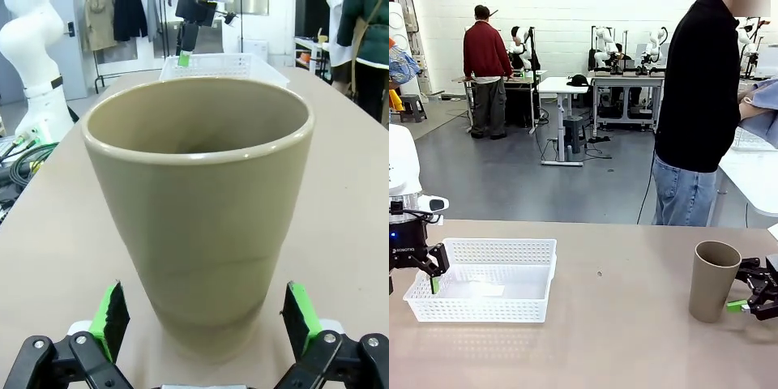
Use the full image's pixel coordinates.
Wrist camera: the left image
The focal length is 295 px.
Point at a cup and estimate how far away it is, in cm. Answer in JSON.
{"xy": [198, 203], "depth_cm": 7.7}
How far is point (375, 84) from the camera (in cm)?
151.9
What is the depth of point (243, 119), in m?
0.141
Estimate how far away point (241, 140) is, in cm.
14.6
